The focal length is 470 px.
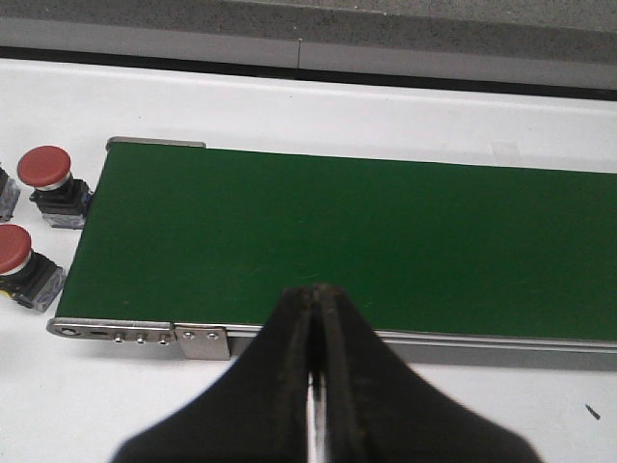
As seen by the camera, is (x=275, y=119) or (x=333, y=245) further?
(x=275, y=119)

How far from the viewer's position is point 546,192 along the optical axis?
395 millimetres

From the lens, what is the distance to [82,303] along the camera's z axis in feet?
1.02

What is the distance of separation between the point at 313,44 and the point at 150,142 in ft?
0.70

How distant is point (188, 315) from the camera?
1.029ft

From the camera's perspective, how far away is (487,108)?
1.772ft

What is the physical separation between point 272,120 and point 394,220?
201 mm

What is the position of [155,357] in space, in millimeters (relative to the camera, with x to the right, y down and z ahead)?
(-117, 111, 366)

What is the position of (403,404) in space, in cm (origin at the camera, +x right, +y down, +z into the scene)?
(1.2, 2.5, 6.3)

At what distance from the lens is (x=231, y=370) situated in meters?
0.07

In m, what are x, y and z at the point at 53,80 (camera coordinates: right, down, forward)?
(-0.270, -0.139, 0.506)

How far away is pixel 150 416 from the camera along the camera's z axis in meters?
0.34

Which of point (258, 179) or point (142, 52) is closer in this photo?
point (258, 179)

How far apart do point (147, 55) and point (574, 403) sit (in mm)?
521

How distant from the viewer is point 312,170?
388mm

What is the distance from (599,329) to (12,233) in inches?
16.11

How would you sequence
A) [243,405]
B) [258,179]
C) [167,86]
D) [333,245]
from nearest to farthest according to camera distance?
[243,405] → [333,245] → [258,179] → [167,86]

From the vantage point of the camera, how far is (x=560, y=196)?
394mm

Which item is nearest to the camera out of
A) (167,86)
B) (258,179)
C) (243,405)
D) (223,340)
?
(243,405)

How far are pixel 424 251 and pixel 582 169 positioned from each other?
0.845 feet

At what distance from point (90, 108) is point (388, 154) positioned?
1.018 ft

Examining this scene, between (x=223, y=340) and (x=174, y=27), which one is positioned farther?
(x=174, y=27)

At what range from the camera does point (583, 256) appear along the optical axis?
1.195 feet
